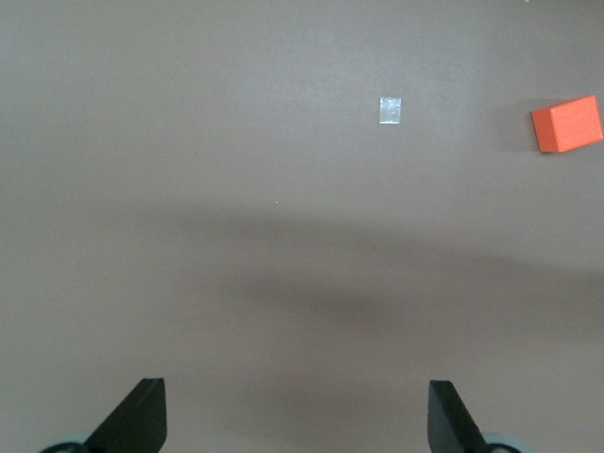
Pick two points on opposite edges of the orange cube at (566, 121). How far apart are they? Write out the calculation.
Actual size ≈ 5.3 cm
Opposite edges: (561, 101), (573, 149)
Size in pixels = √((573 - 561)² + (149 - 101)²) = 49 px
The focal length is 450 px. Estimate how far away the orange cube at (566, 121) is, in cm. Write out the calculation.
Depth = focal length · actual size / size in pixels = 450 · 5.3 / 49 = 48.7 cm
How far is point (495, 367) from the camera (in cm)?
57.0
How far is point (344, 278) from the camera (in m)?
0.55
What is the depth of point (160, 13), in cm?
49.8
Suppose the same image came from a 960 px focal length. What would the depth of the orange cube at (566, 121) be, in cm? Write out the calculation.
Depth = focal length · actual size / size in pixels = 960 · 5.3 / 49 = 103.8 cm
